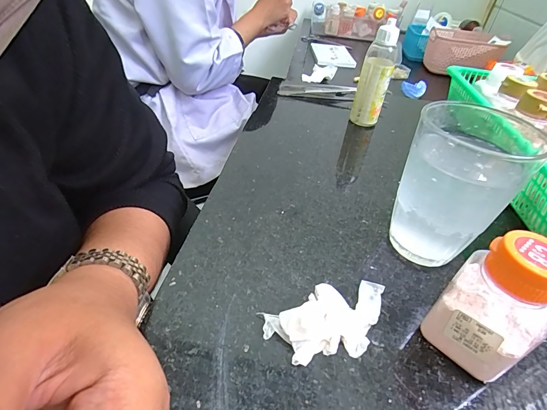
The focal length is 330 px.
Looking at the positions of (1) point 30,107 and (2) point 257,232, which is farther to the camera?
(2) point 257,232

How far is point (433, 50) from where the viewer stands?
2.646ft

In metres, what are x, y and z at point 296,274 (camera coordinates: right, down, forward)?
(0.015, 0.045, 0.212)

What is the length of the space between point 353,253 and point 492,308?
86mm

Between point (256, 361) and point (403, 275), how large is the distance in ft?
0.372

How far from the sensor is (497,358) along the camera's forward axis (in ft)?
0.505

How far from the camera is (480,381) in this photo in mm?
167

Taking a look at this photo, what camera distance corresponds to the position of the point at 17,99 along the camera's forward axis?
154mm

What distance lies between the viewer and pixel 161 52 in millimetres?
667

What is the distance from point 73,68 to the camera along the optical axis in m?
0.176

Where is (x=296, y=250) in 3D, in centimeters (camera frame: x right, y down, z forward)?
(1.6, 3.1, 22.7)

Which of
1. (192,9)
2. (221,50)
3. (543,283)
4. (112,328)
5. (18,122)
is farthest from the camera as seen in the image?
(221,50)

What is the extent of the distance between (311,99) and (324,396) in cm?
37.1

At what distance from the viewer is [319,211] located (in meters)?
0.261

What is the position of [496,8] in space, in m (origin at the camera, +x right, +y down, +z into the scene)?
(0.699, -0.615, 1.035)

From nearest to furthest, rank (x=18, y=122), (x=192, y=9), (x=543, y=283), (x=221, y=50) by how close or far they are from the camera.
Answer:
(x=543, y=283) < (x=18, y=122) < (x=192, y=9) < (x=221, y=50)

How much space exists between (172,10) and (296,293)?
0.609 metres

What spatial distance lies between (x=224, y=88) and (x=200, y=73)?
13.6 cm

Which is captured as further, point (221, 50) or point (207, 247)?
point (221, 50)

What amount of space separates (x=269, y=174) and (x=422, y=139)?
0.456 feet

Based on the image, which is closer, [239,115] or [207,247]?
[207,247]

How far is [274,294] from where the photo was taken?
19.9cm

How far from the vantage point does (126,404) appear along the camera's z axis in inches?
3.52
